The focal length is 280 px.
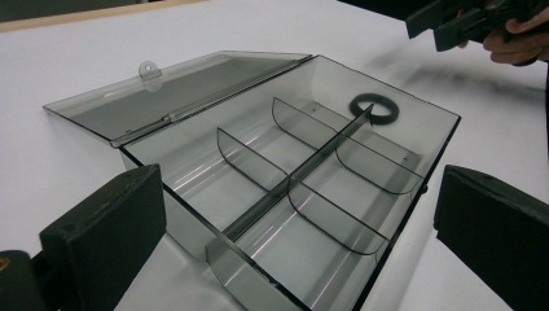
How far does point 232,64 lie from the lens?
0.31 metres

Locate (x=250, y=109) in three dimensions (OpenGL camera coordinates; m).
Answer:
(-0.018, 0.034, -0.207)

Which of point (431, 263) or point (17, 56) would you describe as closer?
point (431, 263)

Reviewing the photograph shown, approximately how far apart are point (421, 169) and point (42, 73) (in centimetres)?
34.0

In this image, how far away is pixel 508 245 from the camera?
0.209 ft

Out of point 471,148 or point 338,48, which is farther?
point 338,48

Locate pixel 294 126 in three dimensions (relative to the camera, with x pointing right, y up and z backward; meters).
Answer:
(0.017, 0.025, -0.236)

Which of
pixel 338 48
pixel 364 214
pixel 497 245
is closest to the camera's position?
pixel 497 245

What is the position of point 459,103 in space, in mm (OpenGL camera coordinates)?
(209, 60, -316)

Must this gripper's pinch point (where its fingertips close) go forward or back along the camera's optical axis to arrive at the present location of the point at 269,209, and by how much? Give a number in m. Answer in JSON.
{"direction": "forward", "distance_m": 0.061}

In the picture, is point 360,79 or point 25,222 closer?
point 25,222

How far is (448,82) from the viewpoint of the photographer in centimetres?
35.4

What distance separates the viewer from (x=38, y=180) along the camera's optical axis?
16.9cm

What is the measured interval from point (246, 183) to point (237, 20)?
1.073 ft

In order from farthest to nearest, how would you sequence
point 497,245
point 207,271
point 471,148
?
point 471,148 → point 207,271 → point 497,245

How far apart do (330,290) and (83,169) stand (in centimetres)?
16.7

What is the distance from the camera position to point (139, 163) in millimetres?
130

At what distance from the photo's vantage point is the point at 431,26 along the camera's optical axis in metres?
0.30

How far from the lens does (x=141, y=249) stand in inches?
2.92

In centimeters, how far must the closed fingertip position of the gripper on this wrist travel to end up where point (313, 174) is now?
9.1

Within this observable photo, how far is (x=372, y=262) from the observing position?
0.16 meters

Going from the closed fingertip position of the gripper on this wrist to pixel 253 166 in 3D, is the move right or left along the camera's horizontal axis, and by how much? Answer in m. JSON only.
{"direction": "left", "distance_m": 0.023}

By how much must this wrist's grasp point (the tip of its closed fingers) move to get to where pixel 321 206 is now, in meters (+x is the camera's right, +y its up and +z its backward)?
(0.017, -0.021, -0.047)

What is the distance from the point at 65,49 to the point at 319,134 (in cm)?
27.8

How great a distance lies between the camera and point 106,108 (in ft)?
0.75

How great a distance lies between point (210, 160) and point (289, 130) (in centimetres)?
7.2

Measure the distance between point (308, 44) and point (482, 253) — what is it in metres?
0.36
